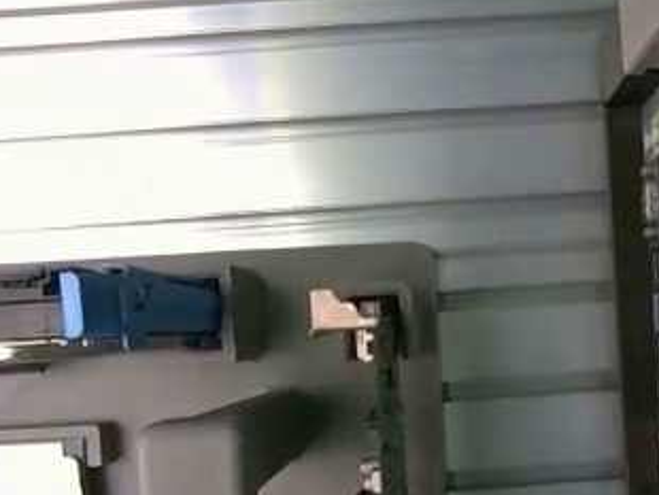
[request] From where this photo was taken, how far away is the grey holder at (205, 455)? Tell me briefly.
[reply] That's 22.4 centimetres.
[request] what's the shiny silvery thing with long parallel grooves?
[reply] a ridged metal surface
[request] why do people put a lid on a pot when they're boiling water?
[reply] it traps the heat so the water boils faster.
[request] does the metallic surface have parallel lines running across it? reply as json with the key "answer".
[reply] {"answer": "yes"}
[request] Give the depth of the spot at (383, 472) relative to the camera. Tell me briefly.
[reply] It's roughly 28.1 centimetres from the lens.
[request] Please estimate how far the grey holder at (205, 455) lies from the spot at (383, 472). Tell me briefly.
[reply] About 7.9 centimetres, straight-line.
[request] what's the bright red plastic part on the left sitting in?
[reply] that plastic part is actually blue, and it's sitting in a recess in a grey fixture.
